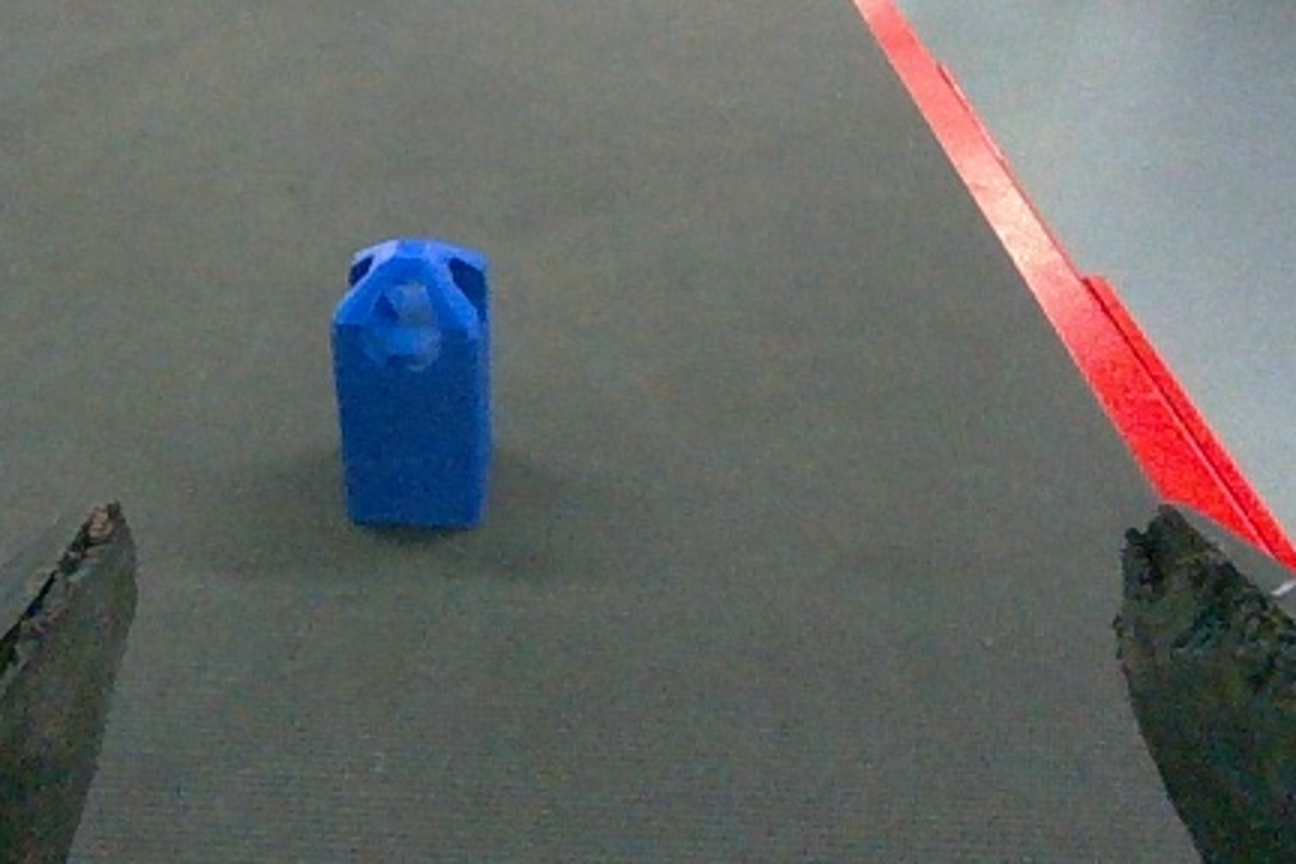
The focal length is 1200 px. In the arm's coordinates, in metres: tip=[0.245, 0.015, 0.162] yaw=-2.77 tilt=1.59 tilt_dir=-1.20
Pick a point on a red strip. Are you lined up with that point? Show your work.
Red strip: pixel (1138, 388)
Where the gripper would land, going straight down: below the image
Gap right in the image ≈ 0.240 m
Gap up in the image ≈ 0.314 m
Image right, in the arm's axes = (cos(yaw), sin(yaw)) = (cos(-2.77), sin(-2.77)) = (-0.932, -0.363)
Image up, in the arm's axes = (-sin(yaw), cos(yaw)) = (0.363, -0.932)
Move = gap right * image right + gap up * image up = 0.240 * (-0.932, -0.363) + 0.314 * (0.363, -0.932) = (-0.110, -0.380) m
Target = tip + move = (0.245, 0.015) + (-0.110, -0.380) = (0.135, -0.365) m
Distance to move = sqrt((-0.110)^2 + (-0.380)^2) = 0.396 m
Lined up (within 0.02 m)? 0.396 >= 0.02, so no
